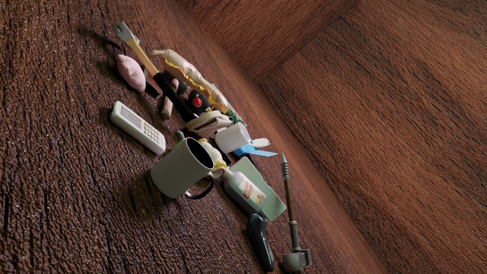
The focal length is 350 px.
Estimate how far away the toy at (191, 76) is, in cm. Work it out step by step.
Edge pixels: (154, 50), (228, 107)
Physical span ≈ 28.6 cm
Span in the image = √((228 − 154)² + (107 − 50)²) = 93 px
Depth = focal length × physical span ÷ span in the image = 350 × 28.6 ÷ 93 = 107.6 cm
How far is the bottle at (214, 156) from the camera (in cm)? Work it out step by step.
Edge pixels: (203, 138), (220, 176)
Physical span ≈ 10.8 cm
Span in the image = √((220 − 203)² + (176 − 138)²) = 42 px
Depth = focal length × physical span ÷ span in the image = 350 × 10.8 ÷ 42 = 90.0 cm
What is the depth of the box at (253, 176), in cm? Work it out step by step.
Edge pixels: (230, 167), (273, 220)
Physical span ≈ 20.3 cm
Span in the image = √((273 − 230)² + (220 − 167)²) = 68 px
Depth = focal length × physical span ÷ span in the image = 350 × 20.3 ÷ 68 = 104.5 cm
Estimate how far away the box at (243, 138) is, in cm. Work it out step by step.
Edge pixels: (218, 147), (267, 139)
Physical span ≈ 16.2 cm
Span in the image = √((267 − 218)² + (147 − 139)²) = 50 px
Depth = focal length × physical span ÷ span in the image = 350 × 16.2 ÷ 50 = 113.4 cm
